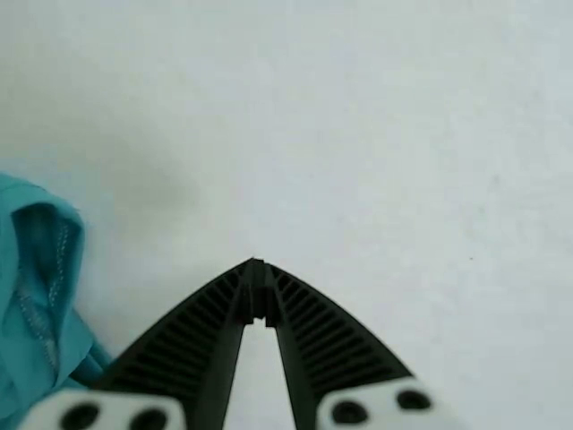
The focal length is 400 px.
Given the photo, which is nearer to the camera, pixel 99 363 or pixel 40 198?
pixel 40 198

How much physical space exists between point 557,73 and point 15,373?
8.81 inches

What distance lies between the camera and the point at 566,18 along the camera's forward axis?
137mm

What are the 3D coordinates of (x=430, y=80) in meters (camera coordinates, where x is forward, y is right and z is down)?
(0.145, 0.051, -0.048)

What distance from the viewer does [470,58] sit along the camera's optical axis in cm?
14.2

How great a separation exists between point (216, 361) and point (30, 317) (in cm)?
10.2

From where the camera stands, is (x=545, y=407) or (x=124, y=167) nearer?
(x=124, y=167)

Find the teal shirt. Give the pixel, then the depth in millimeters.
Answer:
[36, 305], 154 millimeters

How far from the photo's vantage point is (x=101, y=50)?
0.462ft

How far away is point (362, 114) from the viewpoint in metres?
0.149

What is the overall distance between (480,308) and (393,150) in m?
0.086

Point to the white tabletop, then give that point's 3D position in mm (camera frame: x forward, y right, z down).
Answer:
(376, 134), at (152, 34, -30)

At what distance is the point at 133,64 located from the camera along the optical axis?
143mm

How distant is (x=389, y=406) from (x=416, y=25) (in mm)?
121

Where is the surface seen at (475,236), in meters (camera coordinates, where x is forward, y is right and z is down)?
(0.168, 0.079, 0.010)

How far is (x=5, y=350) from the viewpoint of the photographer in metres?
0.141

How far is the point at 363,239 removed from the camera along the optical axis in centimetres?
16.9

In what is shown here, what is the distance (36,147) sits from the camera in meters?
0.154

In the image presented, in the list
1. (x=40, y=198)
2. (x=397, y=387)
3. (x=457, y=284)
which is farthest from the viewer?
(x=457, y=284)
